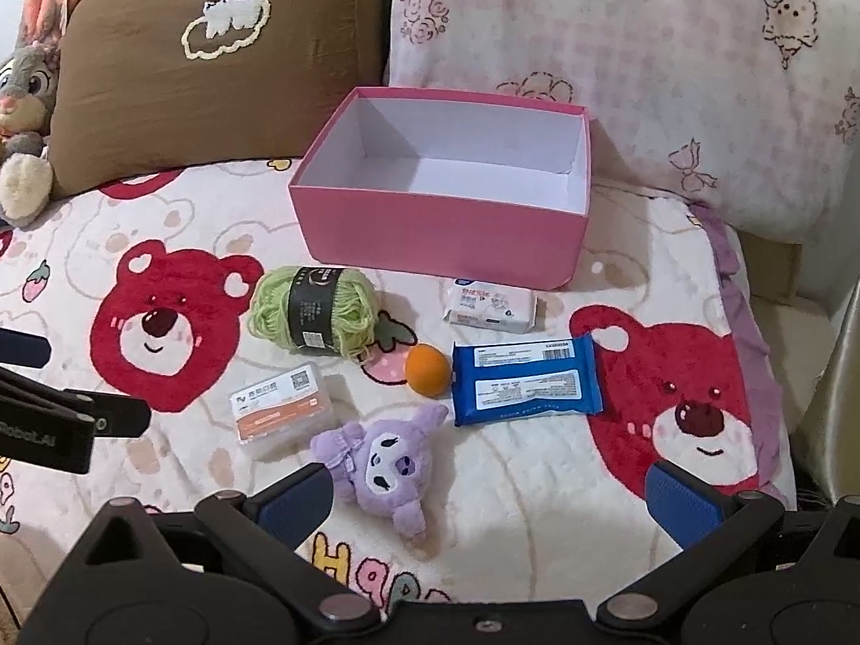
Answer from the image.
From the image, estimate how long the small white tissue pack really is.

Looks like 87 mm.

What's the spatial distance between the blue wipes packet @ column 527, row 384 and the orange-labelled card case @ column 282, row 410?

roughly 212 mm

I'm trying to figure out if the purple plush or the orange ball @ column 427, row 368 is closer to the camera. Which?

Looks like the purple plush.

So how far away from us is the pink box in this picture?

Close to 447 mm.

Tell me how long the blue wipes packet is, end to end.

I'd guess 129 mm.

